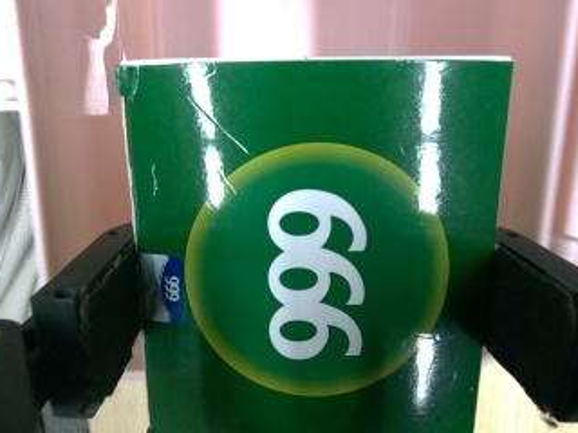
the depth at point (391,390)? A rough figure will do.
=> 83 millimetres
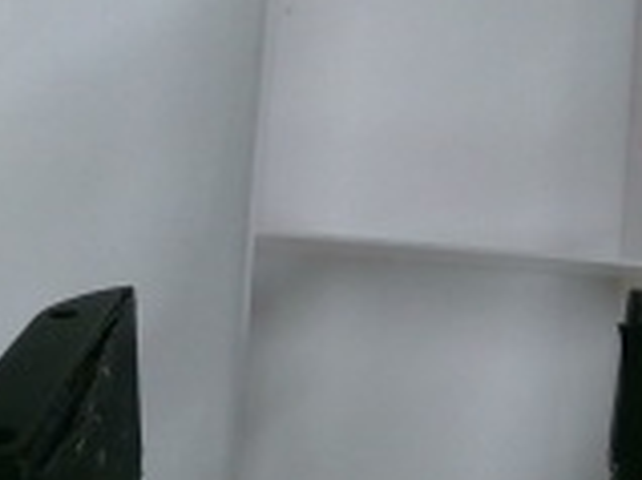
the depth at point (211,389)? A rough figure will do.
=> 168 millimetres
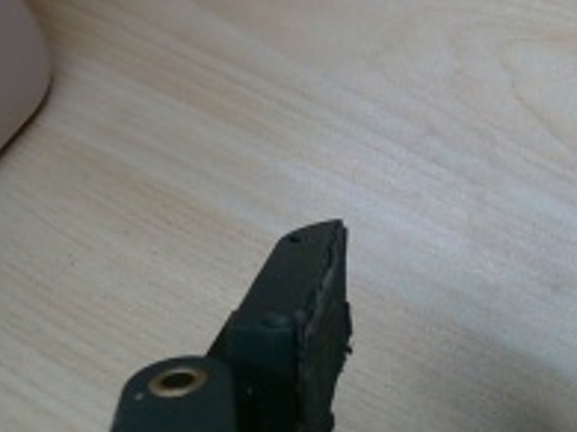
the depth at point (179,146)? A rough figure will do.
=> 162 millimetres
